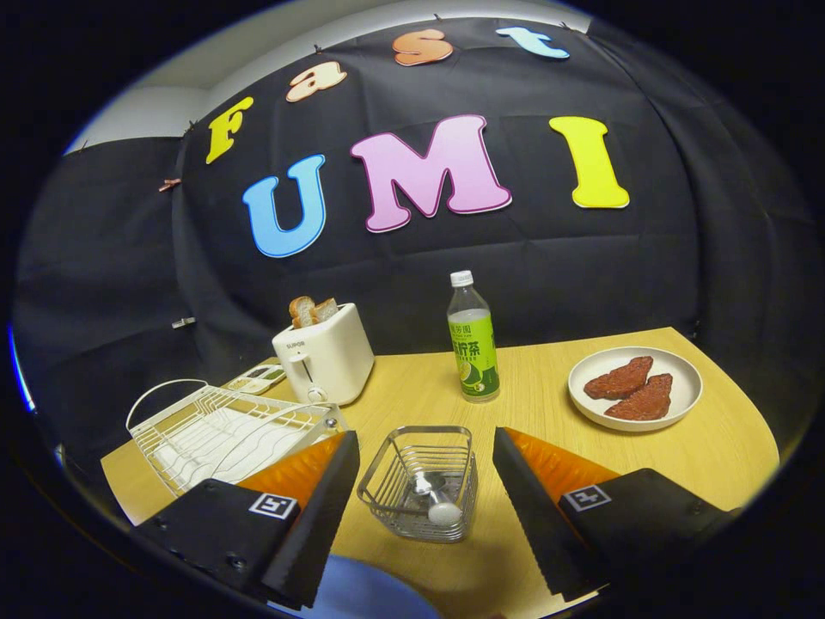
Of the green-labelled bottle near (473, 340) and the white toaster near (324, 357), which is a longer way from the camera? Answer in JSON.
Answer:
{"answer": "white toaster"}
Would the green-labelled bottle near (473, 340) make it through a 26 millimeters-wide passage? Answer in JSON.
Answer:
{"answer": false}
